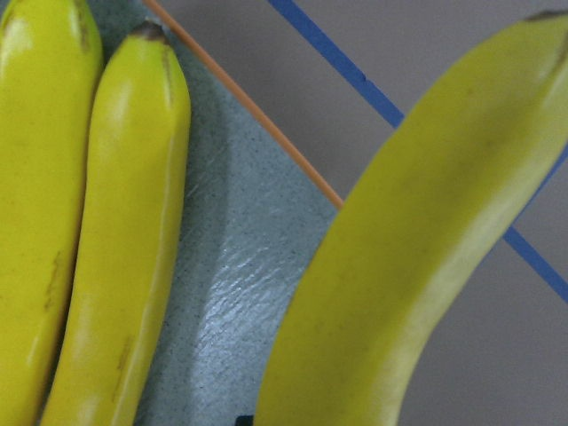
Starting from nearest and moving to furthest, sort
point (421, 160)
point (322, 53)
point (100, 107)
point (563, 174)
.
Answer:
point (421, 160), point (100, 107), point (322, 53), point (563, 174)

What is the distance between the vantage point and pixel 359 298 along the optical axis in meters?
0.102

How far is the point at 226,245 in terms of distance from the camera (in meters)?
0.189

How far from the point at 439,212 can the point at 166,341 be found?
14.4cm

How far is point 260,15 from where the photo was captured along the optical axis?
0.746 feet

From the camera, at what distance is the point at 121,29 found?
0.527 feet

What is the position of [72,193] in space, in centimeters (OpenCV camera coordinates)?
(-7.9, -0.8, 15.3)

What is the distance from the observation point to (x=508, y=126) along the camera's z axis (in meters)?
0.095

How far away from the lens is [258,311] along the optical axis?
19.0cm

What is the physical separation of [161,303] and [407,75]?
191 millimetres

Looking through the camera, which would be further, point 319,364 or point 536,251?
point 536,251

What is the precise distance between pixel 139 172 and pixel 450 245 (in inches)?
4.33

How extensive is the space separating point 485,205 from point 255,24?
0.580ft

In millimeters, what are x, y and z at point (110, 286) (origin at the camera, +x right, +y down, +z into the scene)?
(-66, 27, 157)

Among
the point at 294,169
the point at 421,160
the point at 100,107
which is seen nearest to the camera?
the point at 421,160

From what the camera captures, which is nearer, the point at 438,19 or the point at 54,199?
the point at 54,199

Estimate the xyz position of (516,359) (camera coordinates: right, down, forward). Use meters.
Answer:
(0.164, 0.103, 0.290)

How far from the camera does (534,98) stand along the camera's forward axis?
0.094 meters

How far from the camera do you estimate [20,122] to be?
0.471 feet

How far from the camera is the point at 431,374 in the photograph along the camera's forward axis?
0.910 ft

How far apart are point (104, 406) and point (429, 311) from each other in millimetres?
131

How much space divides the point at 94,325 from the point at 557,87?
0.166 meters

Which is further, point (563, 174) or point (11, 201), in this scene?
point (563, 174)
